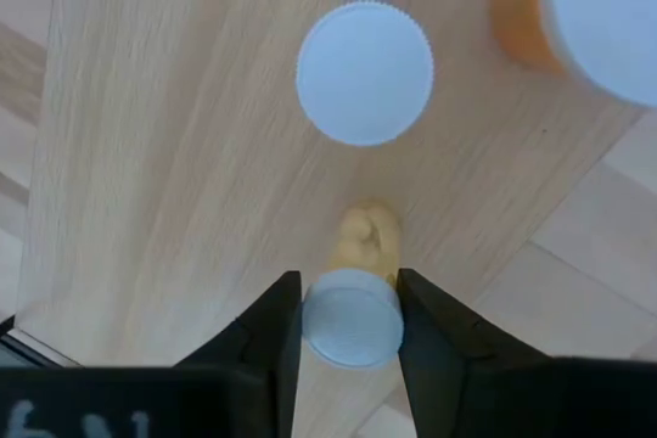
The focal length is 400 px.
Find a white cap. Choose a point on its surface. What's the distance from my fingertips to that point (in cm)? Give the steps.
Where the fingertips would meet: at (340, 287), depth: about 10.9 cm
White cap: at (365, 66), depth: about 7.5 cm
Forward = object depth - fingertip depth = 7.5 - 10.9 = -3.4 cm
Right of the fingertips: about 0.2 cm
Down from the fingertips: about -4.8 cm
Distance = sqrt(forward^2 + right^2 + down^2) = sqrt((-3.4)^2 + 0.2^2 + (-4.8)^2) = 5.9 cm
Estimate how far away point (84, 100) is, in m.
0.16
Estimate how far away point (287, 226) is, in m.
0.16
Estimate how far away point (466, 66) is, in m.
0.12
